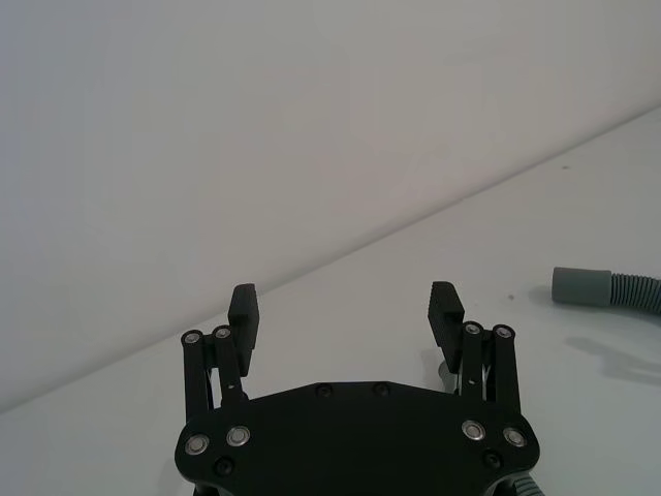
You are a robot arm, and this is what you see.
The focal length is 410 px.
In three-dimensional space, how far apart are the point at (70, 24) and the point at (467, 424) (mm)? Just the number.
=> 305
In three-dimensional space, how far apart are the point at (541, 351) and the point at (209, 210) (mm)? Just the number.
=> 273
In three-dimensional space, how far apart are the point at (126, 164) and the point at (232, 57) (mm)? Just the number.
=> 112
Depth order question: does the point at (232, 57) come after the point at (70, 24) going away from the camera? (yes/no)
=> yes
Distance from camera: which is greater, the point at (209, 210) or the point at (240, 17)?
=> point at (209, 210)
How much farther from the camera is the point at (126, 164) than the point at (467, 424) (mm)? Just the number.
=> 198
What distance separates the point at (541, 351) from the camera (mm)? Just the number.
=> 269
